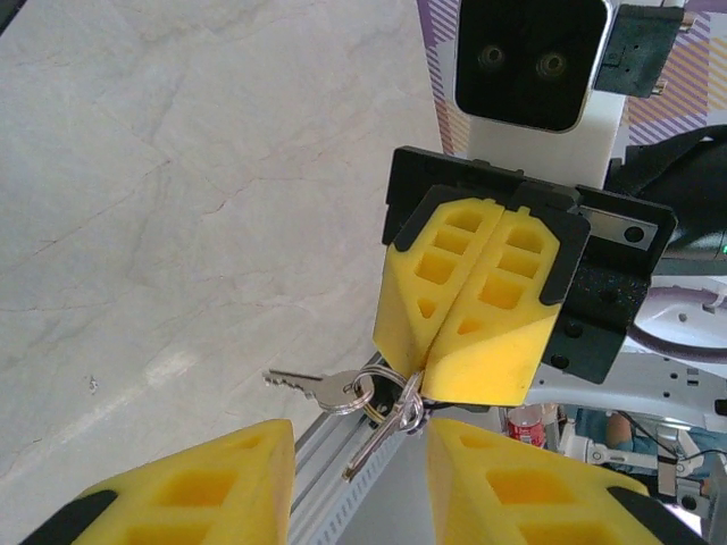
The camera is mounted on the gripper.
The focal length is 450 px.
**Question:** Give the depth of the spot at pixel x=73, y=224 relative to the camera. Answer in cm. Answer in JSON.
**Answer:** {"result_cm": 26.9}

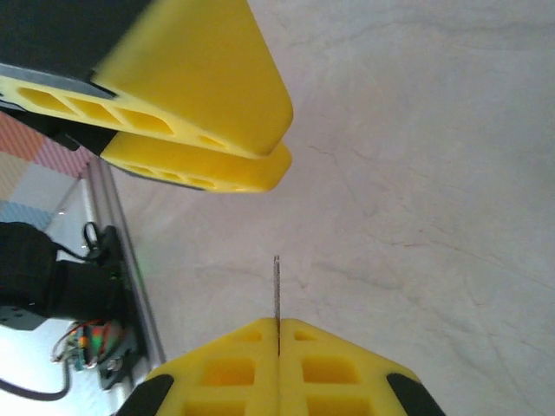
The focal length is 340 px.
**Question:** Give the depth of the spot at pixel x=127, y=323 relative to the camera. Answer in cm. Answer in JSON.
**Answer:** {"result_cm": 35.3}

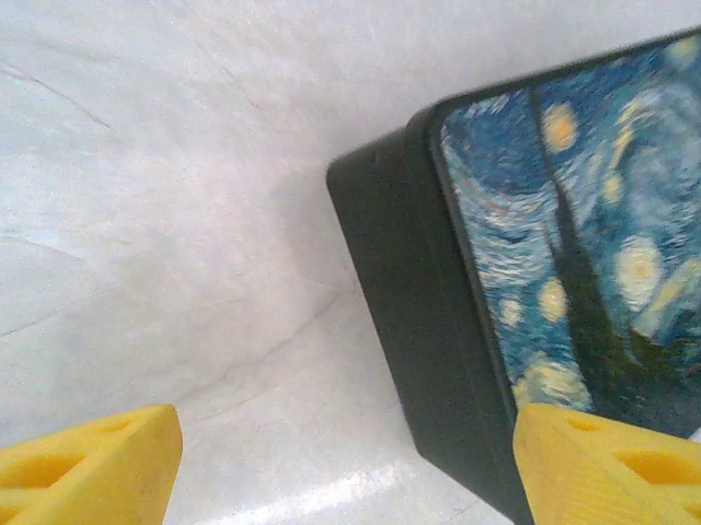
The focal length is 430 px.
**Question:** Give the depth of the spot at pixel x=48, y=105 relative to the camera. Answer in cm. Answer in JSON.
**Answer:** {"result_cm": 15.9}

